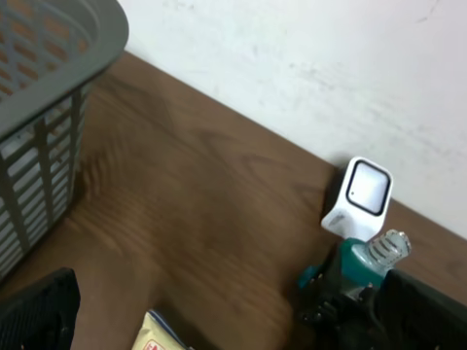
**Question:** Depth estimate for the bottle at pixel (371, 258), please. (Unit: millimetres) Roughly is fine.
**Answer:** The bottle at pixel (371, 258) lies at roughly 366 mm from the camera.

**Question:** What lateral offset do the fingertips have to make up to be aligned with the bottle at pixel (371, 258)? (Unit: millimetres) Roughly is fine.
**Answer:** In the left-right direction, the bottle at pixel (371, 258) is displaced from the claw by 168 mm to the right.

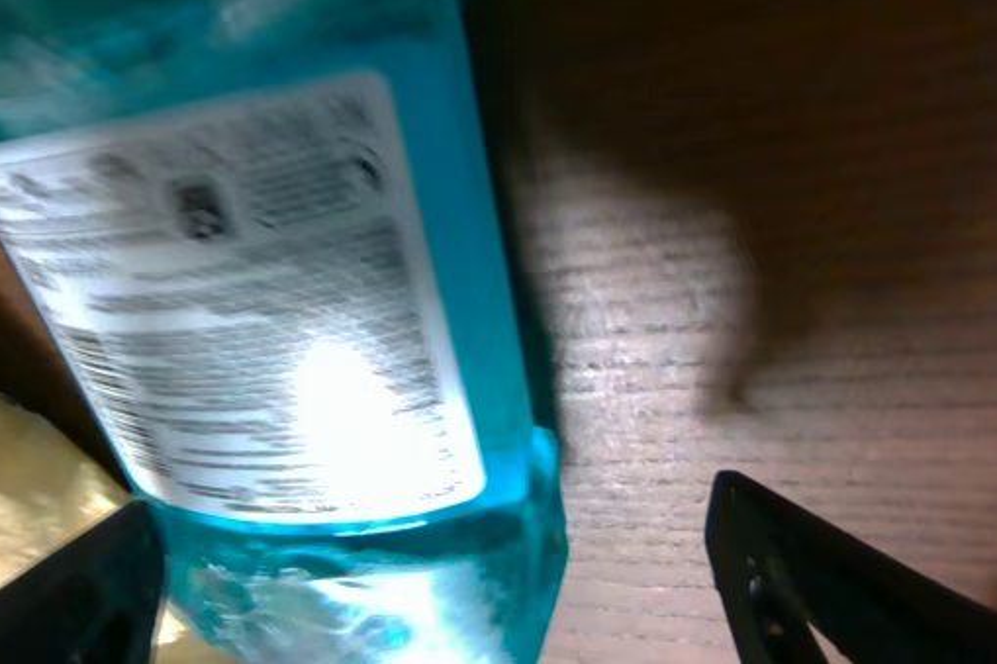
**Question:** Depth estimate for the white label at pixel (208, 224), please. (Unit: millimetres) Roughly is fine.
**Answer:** The white label at pixel (208, 224) lies at roughly 65 mm from the camera.

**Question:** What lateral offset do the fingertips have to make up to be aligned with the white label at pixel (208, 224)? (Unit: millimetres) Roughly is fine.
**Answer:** In the left-right direction, the white label at pixel (208, 224) is displaced from the claw by 21 mm to the left.

